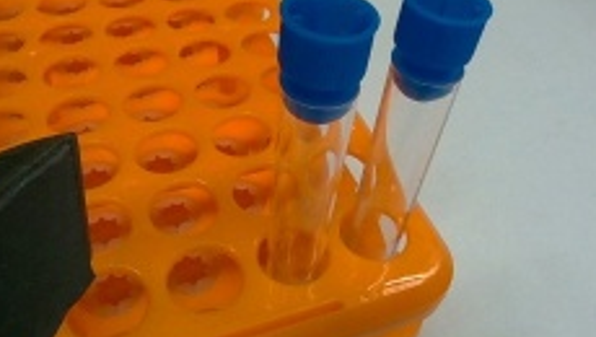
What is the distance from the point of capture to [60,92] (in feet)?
0.59

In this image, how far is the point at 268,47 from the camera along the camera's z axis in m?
0.21

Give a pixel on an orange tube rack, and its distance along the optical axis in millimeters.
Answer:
(110,71), 190 millimeters

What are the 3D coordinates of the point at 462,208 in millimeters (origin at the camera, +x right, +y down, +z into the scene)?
(65, 16, 223)

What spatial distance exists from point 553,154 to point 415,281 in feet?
0.46

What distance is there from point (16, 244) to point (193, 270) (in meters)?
0.07

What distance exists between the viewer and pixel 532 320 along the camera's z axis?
0.19 meters

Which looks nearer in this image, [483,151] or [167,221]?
[167,221]

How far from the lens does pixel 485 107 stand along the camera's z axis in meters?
0.27

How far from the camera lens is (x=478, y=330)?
0.19 metres

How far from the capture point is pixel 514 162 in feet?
0.80

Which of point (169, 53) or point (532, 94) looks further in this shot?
point (532, 94)

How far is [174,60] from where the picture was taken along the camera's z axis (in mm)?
196

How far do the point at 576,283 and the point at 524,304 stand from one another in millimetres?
24

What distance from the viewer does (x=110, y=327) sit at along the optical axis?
0.13m

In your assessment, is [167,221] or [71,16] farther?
[71,16]

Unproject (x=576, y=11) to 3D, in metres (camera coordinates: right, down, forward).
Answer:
(0.174, -0.098, 0.342)

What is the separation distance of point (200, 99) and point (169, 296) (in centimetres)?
7.3
